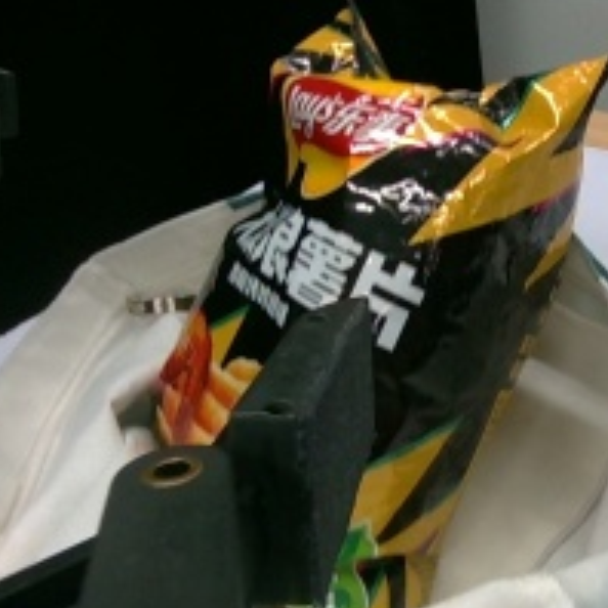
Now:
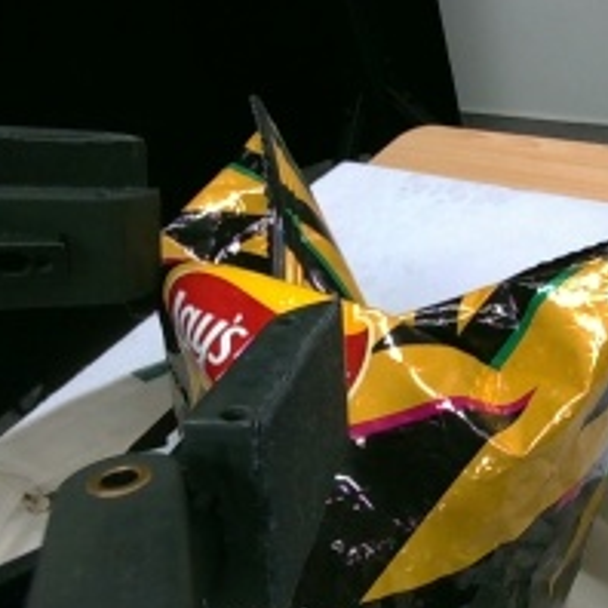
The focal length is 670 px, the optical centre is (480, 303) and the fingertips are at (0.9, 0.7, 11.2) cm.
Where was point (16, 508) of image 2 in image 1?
[121, 307]
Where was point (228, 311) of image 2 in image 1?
[332, 91]
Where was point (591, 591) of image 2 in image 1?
[546, 374]
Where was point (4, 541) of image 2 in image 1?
[108, 333]
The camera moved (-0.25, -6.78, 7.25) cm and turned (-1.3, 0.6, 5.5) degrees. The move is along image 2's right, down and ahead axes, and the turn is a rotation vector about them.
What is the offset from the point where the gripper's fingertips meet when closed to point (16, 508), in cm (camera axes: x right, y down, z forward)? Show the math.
Match in image 1: (121, 307)
Lens distortion: small
With the camera's turn undone = (121, 307) rotated by (1.3, -0.6, -5.5) degrees = (113, 327)
Parallax in y = 327 - 508 = -181 px
Pixels from centre = 327 - 303 = 24 px
Depth = (focal length * move down - pixels from centre * move ahead) / parallax = (670 * (-6.78) - 24 * 7.25) / (-181) = (-4542.6 - 174) / (-181) = -4716.6 / (-181) = 26.1 cm
Right of the camera: about -18.3 cm
Down from the camera: about 8.0 cm
From the fingertips = (right, down, depth) - fingertips = (-18.3, 8.0, 26.1) - (0.9, 0.7, 11.2) = (-19.2, 7.3, 14.9) cm
Would closing now pinch that exact spot? no
